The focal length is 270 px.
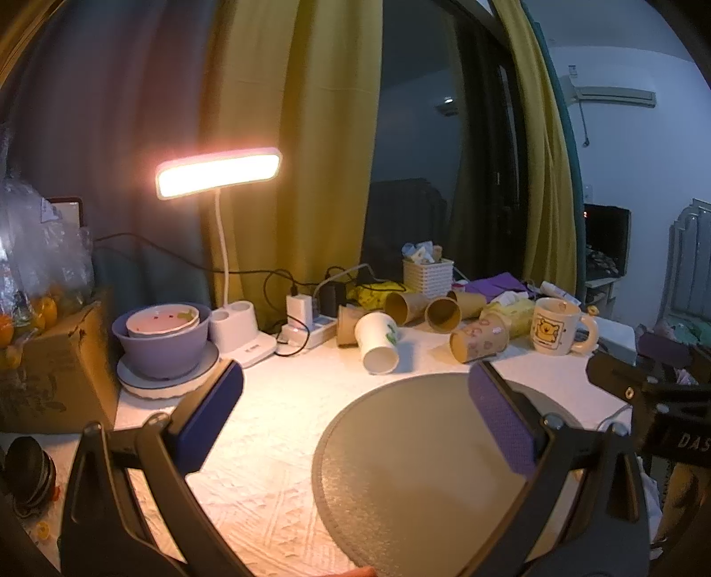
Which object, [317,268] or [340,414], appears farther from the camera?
[317,268]

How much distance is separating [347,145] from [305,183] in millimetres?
116

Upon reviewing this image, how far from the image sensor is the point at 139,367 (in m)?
0.285

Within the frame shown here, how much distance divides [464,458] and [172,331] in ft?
1.219

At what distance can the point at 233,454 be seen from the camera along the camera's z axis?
0.729 ft

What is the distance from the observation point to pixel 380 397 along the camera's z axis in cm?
33.0

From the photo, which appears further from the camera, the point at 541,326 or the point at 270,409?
the point at 541,326

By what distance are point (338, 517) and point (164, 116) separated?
542mm

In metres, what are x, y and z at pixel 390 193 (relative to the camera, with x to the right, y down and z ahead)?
(0.127, -0.320, 0.886)

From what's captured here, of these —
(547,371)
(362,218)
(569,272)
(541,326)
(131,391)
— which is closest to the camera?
(131,391)

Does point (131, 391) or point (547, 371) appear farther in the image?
point (547, 371)

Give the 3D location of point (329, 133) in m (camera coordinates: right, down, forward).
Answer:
(-0.045, -0.294, 0.459)

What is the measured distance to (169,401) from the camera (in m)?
0.280

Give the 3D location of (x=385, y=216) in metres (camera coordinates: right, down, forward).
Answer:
(0.107, -0.238, 0.893)

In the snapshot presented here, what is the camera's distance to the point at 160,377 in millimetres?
298

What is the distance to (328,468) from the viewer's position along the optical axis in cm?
21.7

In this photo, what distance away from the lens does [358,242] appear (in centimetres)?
58.1

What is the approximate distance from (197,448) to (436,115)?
49.68 inches

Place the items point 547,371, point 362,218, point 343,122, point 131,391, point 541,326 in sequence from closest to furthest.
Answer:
point 131,391 < point 547,371 < point 541,326 < point 343,122 < point 362,218

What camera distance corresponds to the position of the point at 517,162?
3.270 ft

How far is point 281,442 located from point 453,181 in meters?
1.199

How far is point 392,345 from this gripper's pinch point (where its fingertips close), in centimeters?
26.2

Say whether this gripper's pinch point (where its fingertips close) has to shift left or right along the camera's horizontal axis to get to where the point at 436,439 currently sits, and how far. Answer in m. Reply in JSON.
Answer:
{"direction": "right", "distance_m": 0.089}

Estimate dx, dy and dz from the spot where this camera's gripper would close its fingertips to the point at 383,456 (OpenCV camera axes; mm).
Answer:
(30, 133, 101)

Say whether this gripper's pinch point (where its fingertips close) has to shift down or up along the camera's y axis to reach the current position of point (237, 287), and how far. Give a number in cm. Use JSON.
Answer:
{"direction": "up", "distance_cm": 3.5}

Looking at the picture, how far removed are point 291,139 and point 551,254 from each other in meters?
1.140

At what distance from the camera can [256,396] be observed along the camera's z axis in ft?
1.072
